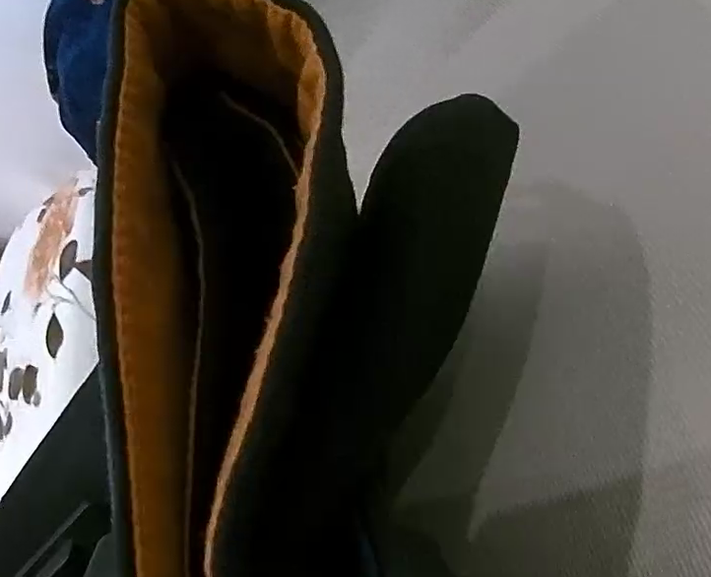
Not the pixel distance, the real one: how far is the spot at pixel (567, 91) from the spot at pixel (485, 71) (mm)? Number only.
Answer:
41
What's the z-distance of the spot at pixel (551, 96) from the camera (mm)? Number only.
Answer:
165
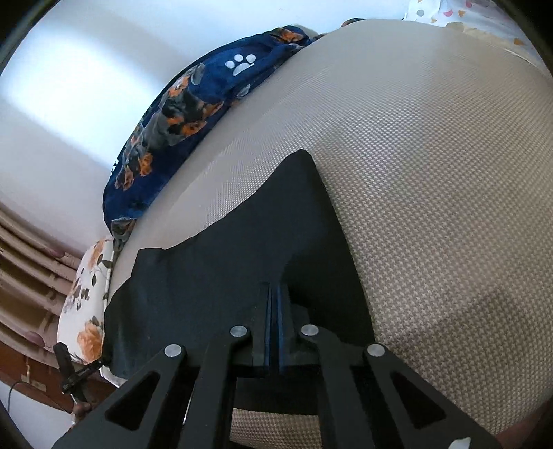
Not the pixel distance, the real one: how far is the spot at pixel (174, 335) from the spot at pixel (188, 152) (mm)? Number only.
Answer:
424
What's the z-distance of the spot at pixel (363, 84) from the camera (mm)? Number only.
Answer:
163
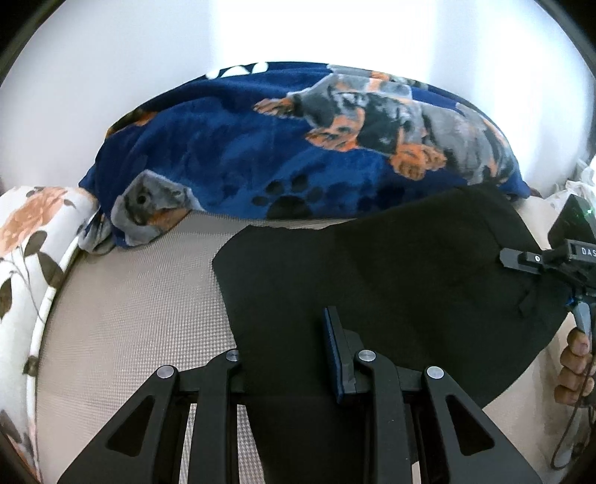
Not the pixel distance, the real one: how far is the spot at pixel (180, 279) from the spot at pixel (375, 72) (mm)? Number only.
Answer:
376
What's the z-distance of the spot at pixel (416, 165) from the camera (mm)? Number only.
Answer:
224
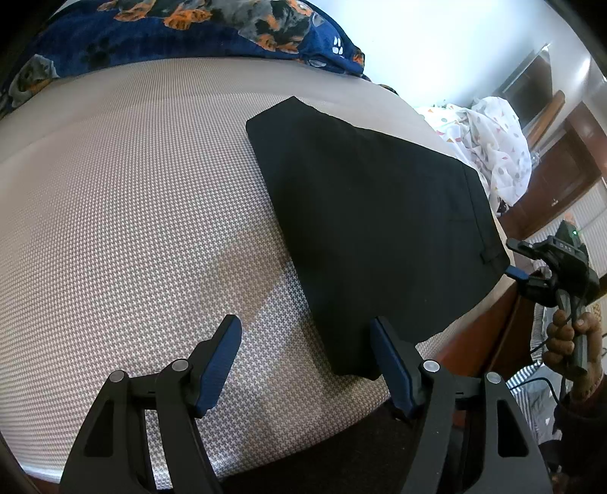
Not the pixel distance, the real one: how far is the spot at pixel (313, 162) from the spot at pixel (246, 235) (mm)? Number only.
Answer:
73
What's the z-distance of the spot at pixel (409, 319) from the camera (mm)? Number only.
Answer:
141
